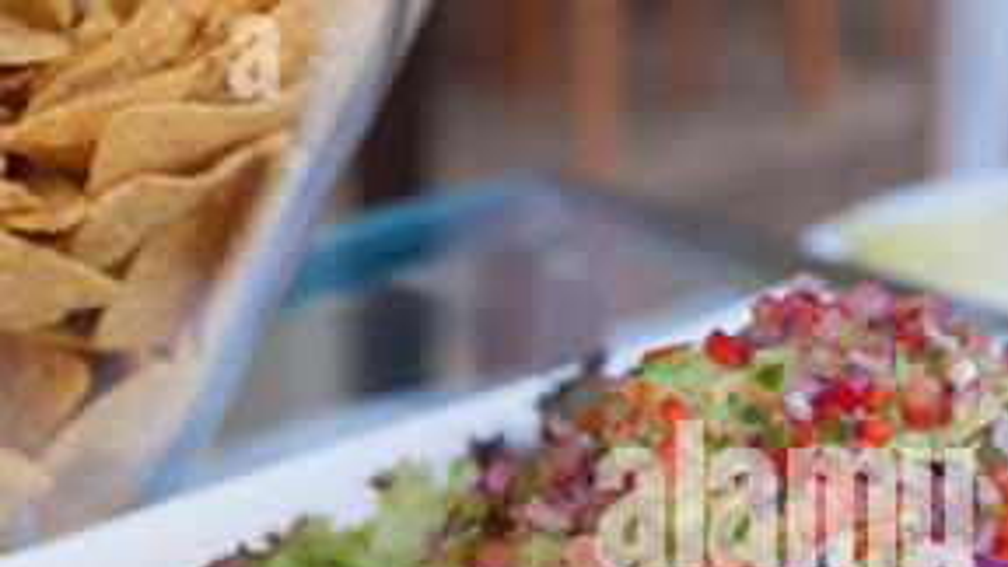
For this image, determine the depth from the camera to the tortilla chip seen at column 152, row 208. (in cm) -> approx. 68.4 cm
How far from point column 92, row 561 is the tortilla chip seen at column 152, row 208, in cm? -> approx. 8.8 cm
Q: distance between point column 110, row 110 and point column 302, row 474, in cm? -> approx. 13.9 cm
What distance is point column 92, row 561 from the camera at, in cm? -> approx. 71.4 cm
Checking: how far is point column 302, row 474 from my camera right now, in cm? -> approx. 77.1 cm
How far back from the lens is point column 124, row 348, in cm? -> approx. 71.2 cm
